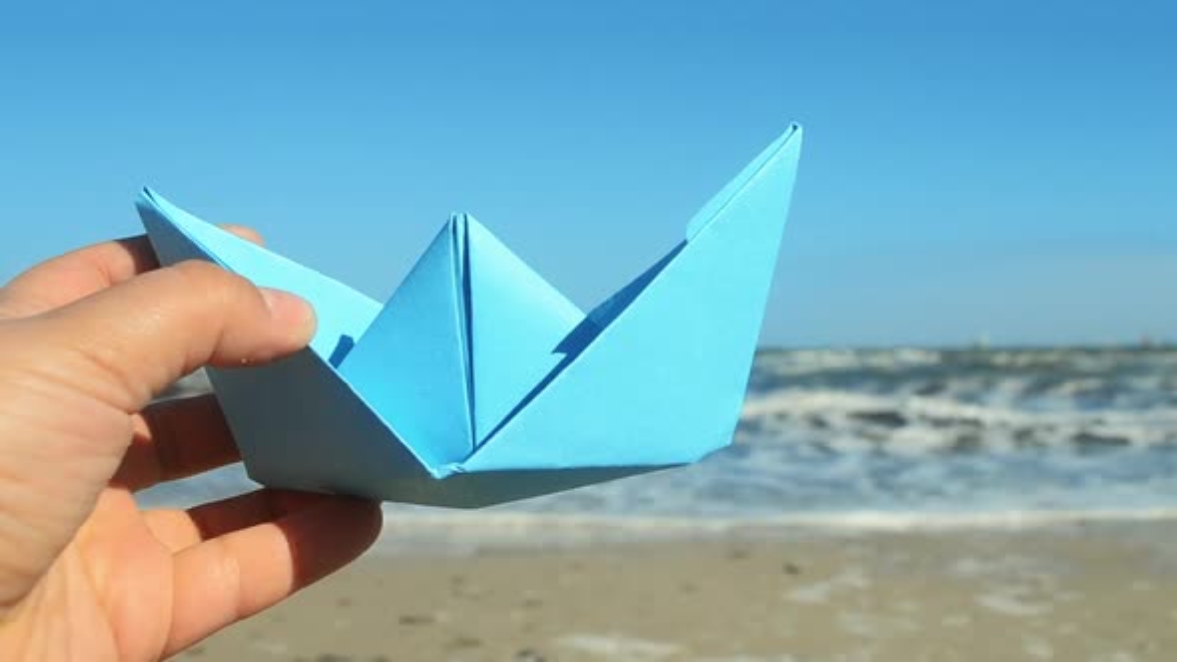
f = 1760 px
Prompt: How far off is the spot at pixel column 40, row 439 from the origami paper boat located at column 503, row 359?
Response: About 10.3 centimetres, straight-line.

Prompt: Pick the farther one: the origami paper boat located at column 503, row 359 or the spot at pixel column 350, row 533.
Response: The spot at pixel column 350, row 533 lies farther out.

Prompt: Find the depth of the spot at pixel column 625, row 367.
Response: 38.3 centimetres, roughly.

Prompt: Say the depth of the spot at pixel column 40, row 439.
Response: About 38.3 centimetres.

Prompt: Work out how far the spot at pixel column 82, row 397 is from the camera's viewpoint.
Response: Around 38.5 centimetres.

